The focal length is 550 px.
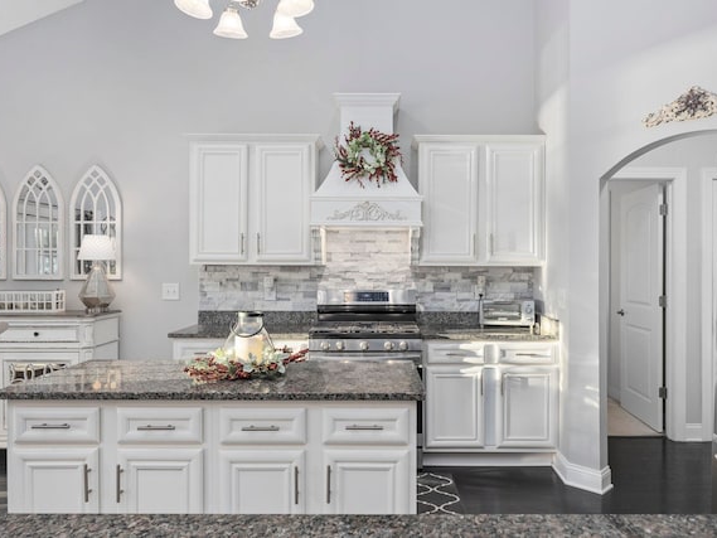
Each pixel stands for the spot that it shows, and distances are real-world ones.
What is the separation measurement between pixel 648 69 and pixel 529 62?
56.6 inches

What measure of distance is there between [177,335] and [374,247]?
66.3 inches

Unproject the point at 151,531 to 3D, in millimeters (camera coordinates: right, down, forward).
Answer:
(-373, 474, 1000)

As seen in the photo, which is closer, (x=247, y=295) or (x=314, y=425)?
(x=314, y=425)

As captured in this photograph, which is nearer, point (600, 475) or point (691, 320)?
point (600, 475)

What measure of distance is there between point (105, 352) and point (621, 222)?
490 centimetres

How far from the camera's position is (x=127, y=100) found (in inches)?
182

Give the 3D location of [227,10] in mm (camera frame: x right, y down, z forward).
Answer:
(-609, -1203, 2569)

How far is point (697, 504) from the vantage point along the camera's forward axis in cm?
329

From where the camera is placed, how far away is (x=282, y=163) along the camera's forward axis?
165 inches

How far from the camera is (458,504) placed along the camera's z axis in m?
3.33

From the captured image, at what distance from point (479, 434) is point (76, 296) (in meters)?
3.44

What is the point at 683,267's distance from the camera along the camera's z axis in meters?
4.49

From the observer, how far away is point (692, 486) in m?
3.55

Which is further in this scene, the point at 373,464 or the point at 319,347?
the point at 319,347

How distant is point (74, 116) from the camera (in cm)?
462

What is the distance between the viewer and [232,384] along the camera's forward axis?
228cm

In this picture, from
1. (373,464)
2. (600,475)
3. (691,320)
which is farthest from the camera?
(691,320)

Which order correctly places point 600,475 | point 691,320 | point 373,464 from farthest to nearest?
point 691,320 > point 600,475 > point 373,464

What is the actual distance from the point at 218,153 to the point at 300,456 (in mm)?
2709

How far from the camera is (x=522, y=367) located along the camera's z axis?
3.88m

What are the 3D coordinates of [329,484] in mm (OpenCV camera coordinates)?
(-114, 849, 2167)

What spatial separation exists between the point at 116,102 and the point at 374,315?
9.14 feet
